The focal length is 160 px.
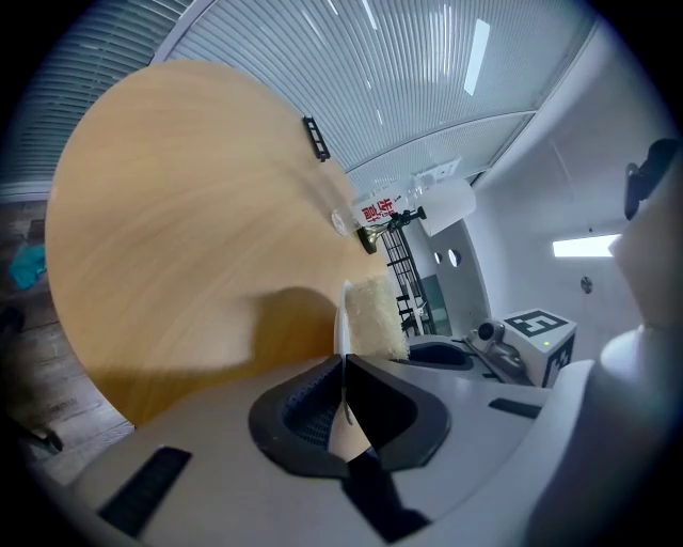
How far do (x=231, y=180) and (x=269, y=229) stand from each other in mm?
66

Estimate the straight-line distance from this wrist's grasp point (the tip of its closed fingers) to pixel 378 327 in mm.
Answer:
29

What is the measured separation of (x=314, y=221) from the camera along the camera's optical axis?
0.265m

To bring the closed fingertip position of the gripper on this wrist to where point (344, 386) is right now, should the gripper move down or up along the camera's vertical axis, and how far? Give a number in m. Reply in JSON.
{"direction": "down", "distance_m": 0.025}

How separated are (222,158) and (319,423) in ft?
0.792

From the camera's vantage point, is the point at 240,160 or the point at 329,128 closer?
the point at 240,160

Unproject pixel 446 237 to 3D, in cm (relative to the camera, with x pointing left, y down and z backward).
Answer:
(-265.2, -92.1, -358.6)

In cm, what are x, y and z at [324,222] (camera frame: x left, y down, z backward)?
(3.1, -10.1, -30.6)

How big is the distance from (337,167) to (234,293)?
0.731 metres

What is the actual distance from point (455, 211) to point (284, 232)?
487 mm

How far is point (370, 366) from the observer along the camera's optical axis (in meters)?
0.087

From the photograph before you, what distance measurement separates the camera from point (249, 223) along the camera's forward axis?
5.53 inches

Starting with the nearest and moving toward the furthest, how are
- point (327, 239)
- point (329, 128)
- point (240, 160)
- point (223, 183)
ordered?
point (223, 183) < point (240, 160) < point (327, 239) < point (329, 128)

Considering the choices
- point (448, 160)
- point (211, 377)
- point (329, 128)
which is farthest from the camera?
point (448, 160)

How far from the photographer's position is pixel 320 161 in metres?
0.435

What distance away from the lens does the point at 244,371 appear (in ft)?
0.305

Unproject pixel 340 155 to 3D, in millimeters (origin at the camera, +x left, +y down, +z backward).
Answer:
(0, -695, -819)

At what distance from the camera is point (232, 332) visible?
0.096 metres

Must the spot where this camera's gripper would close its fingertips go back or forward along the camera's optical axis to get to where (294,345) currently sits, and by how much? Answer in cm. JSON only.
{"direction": "forward", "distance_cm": 3.2}

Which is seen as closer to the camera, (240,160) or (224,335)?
(224,335)

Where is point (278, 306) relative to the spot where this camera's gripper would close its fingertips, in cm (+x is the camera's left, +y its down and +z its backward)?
(6.6, -2.4, -3.3)

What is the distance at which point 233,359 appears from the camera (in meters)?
0.089

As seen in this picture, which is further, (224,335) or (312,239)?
(312,239)

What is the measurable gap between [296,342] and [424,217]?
1.604 ft

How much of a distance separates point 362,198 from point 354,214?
37 mm

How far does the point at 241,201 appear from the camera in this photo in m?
0.139

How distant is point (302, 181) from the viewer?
10.93 inches
